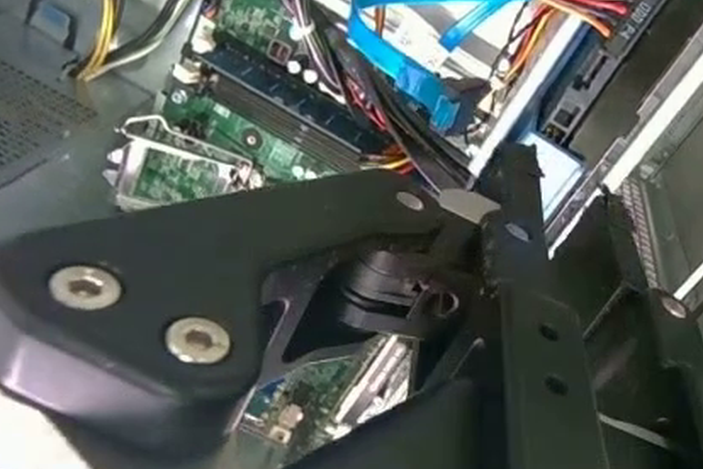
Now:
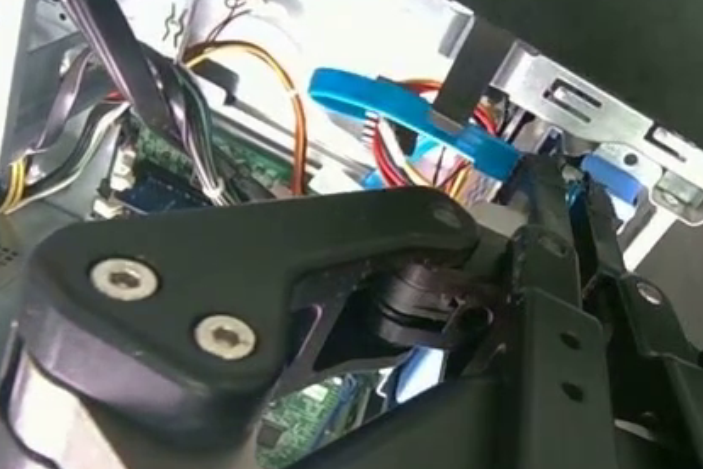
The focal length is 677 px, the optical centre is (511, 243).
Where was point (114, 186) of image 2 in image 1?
[196, 48]
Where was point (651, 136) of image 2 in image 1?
out of view
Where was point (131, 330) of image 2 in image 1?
on the gripper
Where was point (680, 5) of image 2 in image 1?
out of view
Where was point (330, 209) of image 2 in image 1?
on the gripper
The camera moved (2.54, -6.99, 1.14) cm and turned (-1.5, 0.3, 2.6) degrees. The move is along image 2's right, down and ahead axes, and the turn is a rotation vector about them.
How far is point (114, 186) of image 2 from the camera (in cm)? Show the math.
In image 1: (196, 48)
Lens distortion: small
Corrected for the turn = (196, 48) rotated by (1.5, -0.3, -2.6) degrees = (180, 43)
Disparity in y = 43 - 186 = -143 px
Pixels from centre = 43 - 243 = -200 px
Depth = (focal length * move down - pixels from centre * move ahead) / disparity = (677 * (-6.99) - (-200) * 1.14) / (-143) = (-4732.23 - (-228)) / (-143) = -4504.23 / (-143) = 31.5 cm
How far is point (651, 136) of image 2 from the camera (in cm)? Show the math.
In image 1: out of view, so can't triangulate
Depth ~ 14.6 cm
